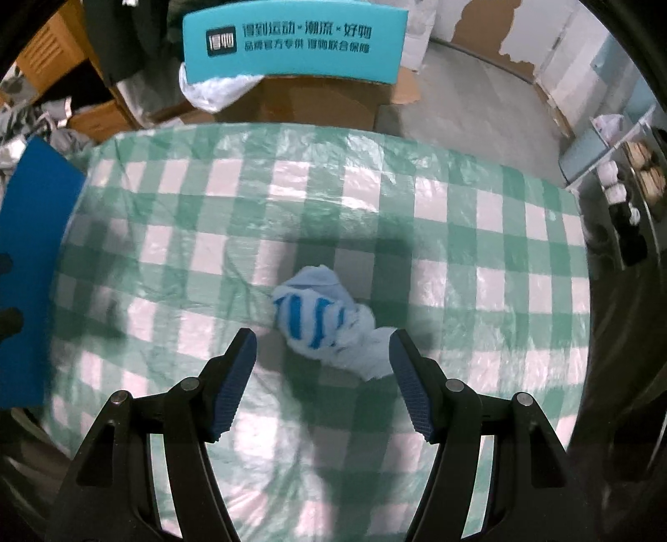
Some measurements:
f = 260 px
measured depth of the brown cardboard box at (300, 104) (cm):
39.2
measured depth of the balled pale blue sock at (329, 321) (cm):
14.1
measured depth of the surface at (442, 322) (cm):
18.2
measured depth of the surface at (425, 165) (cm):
19.5
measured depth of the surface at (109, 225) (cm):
19.3
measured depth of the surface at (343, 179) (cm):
20.0
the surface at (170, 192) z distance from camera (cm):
20.4
